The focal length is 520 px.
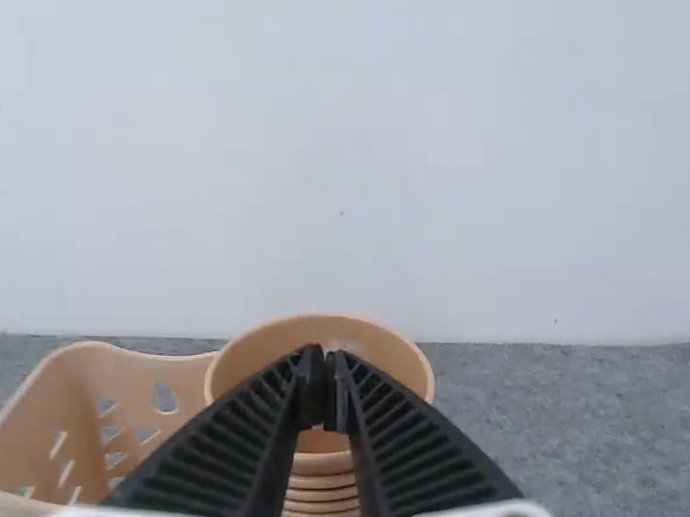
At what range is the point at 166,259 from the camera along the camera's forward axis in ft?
1.539

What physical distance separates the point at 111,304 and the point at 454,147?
0.335m

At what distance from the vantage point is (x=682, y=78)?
44.2 cm

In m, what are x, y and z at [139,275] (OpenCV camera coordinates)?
(-0.181, 0.015, 0.472)

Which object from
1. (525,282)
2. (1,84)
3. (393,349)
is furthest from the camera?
(525,282)

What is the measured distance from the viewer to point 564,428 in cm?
40.6

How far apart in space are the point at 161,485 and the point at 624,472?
0.390 meters

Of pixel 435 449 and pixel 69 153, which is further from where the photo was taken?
pixel 69 153

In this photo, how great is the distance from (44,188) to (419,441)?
431mm

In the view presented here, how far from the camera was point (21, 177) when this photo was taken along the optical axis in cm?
42.5

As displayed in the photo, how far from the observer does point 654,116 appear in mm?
454

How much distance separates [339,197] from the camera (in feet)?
1.519

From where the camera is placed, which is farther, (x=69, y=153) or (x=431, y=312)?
(x=431, y=312)

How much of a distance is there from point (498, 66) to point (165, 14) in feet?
0.851

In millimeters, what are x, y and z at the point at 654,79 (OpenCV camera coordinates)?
(265, -154, 440)

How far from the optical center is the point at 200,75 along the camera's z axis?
0.408 m

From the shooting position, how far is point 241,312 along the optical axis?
50.2cm

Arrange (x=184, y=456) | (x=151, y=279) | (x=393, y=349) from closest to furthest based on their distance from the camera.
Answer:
(x=184, y=456) → (x=393, y=349) → (x=151, y=279)

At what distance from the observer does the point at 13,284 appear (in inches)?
18.19

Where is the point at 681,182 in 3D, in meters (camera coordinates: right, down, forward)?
(0.321, -0.073, 0.490)

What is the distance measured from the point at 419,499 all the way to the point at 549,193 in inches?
17.58

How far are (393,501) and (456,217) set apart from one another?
42.0cm
